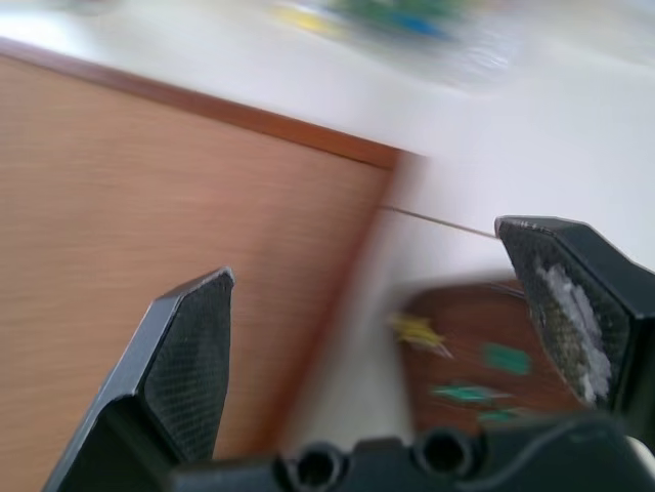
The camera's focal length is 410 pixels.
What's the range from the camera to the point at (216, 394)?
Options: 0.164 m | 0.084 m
0.084 m

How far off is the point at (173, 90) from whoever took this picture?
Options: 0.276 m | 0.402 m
0.276 m

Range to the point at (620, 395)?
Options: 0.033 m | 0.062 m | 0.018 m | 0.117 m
0.062 m

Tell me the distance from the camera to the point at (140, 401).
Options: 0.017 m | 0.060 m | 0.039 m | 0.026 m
0.060 m

